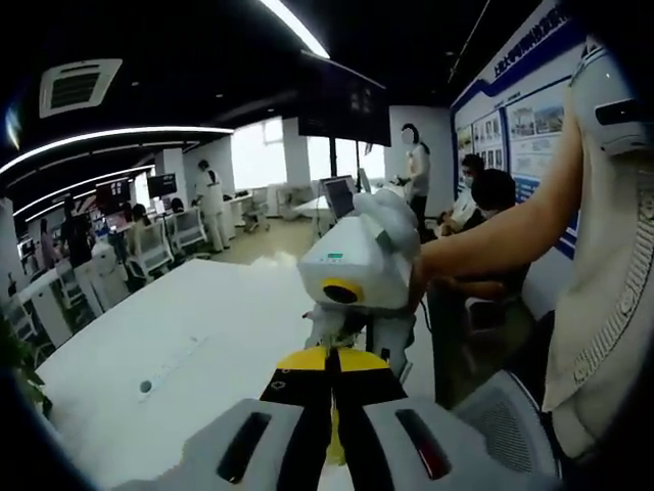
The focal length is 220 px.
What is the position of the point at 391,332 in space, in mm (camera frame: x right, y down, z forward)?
(46, 66, 150)

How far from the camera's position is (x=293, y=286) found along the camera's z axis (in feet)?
2.460

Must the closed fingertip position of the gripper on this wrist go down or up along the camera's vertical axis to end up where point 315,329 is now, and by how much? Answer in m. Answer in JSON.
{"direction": "down", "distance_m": 0.020}

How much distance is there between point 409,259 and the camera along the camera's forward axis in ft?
0.460

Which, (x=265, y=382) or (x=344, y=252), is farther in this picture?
(x=265, y=382)

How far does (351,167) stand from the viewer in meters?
4.592

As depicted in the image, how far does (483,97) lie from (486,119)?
0.316 metres

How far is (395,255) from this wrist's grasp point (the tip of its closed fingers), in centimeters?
6.3

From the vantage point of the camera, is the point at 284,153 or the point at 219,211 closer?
the point at 219,211

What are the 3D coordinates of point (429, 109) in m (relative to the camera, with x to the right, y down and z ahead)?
(2.087, -2.868, 3.584)

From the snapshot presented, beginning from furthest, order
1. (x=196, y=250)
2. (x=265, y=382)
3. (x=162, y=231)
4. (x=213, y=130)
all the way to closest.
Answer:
(x=213, y=130), (x=196, y=250), (x=162, y=231), (x=265, y=382)

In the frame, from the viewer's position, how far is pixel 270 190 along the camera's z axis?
15.958ft

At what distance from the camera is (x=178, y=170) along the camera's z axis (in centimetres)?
493.4

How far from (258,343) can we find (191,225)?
294.2 centimetres

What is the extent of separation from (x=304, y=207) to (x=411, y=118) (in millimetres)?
3331

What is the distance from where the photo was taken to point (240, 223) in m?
4.600

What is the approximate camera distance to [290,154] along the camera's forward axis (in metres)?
4.797

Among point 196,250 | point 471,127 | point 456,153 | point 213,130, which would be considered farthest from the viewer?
point 213,130

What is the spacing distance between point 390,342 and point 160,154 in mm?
7033

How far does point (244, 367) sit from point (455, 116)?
15.353ft

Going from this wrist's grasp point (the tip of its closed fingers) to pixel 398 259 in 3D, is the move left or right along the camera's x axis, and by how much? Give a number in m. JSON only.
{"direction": "right", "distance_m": 0.045}

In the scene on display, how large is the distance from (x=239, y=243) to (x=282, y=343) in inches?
142.98

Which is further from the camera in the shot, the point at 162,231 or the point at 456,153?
the point at 456,153

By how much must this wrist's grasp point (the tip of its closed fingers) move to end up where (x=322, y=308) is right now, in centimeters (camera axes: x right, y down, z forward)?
(-0.5, 0.2, 5.2)

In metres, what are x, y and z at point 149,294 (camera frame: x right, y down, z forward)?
(-0.808, 0.216, 0.693)

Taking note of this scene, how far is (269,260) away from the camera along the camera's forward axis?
294.6cm

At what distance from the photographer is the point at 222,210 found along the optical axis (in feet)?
11.018
